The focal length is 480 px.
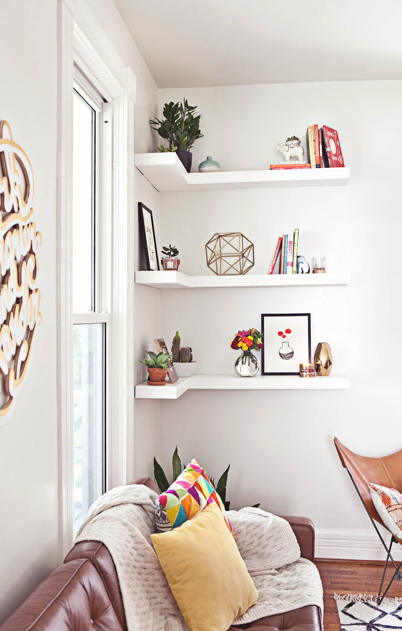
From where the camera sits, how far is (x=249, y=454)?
3018mm

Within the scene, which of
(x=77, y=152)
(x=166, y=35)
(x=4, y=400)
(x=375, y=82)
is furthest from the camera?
(x=375, y=82)

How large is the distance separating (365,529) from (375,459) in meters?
0.46

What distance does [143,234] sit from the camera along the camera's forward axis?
8.33 ft

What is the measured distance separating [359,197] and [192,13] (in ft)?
4.66

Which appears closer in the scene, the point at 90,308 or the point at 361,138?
the point at 90,308

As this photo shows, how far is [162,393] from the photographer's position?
2.39 metres

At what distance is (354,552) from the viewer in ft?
9.57

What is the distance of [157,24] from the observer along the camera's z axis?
230 cm

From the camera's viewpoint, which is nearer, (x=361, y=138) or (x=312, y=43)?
(x=312, y=43)

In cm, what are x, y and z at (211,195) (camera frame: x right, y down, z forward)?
(7, -76, 305)

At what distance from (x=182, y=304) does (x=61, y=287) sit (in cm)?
159

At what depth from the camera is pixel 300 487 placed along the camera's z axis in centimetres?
298

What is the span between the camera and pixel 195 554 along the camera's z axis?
5.18 feet

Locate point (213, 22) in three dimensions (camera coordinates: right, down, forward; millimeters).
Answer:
(61, -1380, 2283)

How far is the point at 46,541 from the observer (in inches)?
56.8

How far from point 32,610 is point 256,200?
98.0 inches

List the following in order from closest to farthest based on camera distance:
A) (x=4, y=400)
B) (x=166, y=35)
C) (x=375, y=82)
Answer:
(x=4, y=400)
(x=166, y=35)
(x=375, y=82)

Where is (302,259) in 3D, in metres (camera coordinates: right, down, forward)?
(0.60, -0.33, 2.86)

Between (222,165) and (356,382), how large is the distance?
5.19 ft

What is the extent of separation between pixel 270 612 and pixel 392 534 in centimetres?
101

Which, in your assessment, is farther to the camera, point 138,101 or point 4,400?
point 138,101

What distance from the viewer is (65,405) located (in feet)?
5.04
